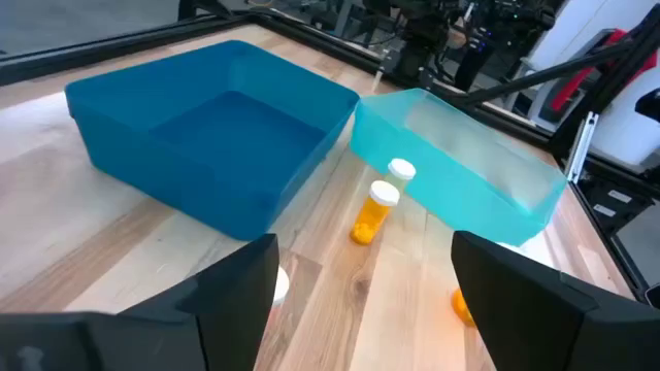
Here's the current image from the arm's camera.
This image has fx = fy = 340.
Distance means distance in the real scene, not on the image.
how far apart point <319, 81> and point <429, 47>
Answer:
36.5 cm
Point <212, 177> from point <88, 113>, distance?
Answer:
10.8 cm
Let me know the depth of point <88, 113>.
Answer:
24.7 cm
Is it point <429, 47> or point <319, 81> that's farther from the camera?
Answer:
point <429, 47>
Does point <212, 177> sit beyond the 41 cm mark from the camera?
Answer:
no
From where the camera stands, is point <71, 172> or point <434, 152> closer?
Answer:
point <71, 172>
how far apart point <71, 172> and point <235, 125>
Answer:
18.6 cm
